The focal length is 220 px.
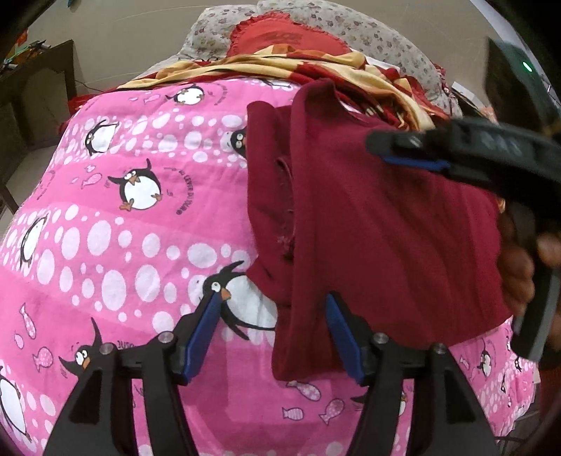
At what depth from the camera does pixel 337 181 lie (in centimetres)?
14.9

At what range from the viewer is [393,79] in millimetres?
341

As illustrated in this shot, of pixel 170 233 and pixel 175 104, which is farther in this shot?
pixel 175 104

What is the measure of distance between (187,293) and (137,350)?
5.5cm

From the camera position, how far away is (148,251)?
0.120 meters

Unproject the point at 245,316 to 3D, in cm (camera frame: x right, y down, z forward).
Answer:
(-1.5, 4.7, 12.6)

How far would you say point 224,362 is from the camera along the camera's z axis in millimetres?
108

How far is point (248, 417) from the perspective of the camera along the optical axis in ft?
0.305

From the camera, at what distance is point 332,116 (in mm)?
176

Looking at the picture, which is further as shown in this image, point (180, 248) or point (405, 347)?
point (180, 248)

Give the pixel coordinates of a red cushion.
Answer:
[281, 35]

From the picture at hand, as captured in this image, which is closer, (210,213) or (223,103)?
(210,213)

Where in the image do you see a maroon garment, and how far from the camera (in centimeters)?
(386, 228), 14.1 centimeters

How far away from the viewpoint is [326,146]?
0.164 meters

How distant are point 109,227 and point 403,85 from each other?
614 mm

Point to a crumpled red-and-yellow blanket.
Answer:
(281, 67)

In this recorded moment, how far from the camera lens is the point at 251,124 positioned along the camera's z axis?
142 mm

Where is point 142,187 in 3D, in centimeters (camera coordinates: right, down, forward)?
(-9.7, -4.0, 13.8)

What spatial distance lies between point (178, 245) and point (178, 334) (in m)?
0.067

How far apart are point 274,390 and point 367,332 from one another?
0.228 ft

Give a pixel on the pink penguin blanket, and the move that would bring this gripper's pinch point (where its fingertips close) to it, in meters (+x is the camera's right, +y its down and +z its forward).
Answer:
[140,246], offset (-0.083, -0.031, -0.011)
